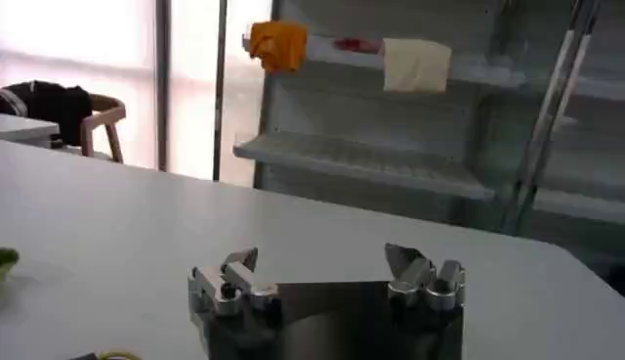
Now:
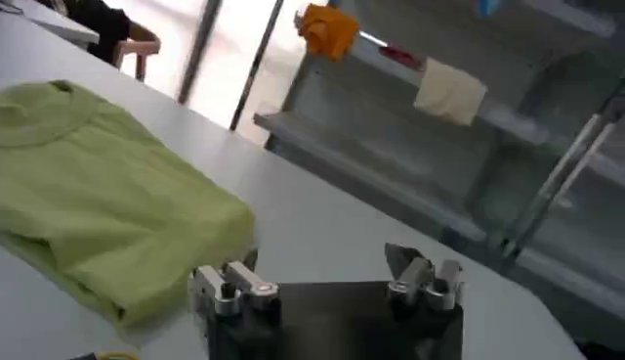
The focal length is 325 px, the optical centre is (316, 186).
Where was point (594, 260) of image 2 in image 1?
[611, 180]
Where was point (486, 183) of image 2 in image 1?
[480, 139]
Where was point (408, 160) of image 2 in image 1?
[397, 142]
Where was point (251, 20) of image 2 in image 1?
[203, 55]
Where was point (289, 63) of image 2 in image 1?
[252, 86]
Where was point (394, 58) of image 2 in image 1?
[351, 49]
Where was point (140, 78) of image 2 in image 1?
[115, 147]
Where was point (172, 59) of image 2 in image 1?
[140, 116]
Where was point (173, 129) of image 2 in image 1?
[149, 201]
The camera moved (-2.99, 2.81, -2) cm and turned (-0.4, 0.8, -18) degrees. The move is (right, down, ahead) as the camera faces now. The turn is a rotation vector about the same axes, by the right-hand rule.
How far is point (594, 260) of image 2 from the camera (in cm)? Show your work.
In image 1: (611, 180)
Lens distortion: small
With the camera's turn undone = (611, 180) rotated by (0.4, -0.8, 18) degrees = (591, 267)
Disparity in y = 267 − 260 = 7 px, too small to triangulate
Depth by eye ≈ 133.5 cm
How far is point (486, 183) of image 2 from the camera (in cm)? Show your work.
In image 1: (480, 139)
Lens distortion: small
With the camera's turn undone = (480, 139) rotated by (0.4, -0.8, 18) degrees = (481, 189)
Disparity in y = 189 − 183 = 6 px, too small to triangulate
Depth by eye ≈ 136.5 cm
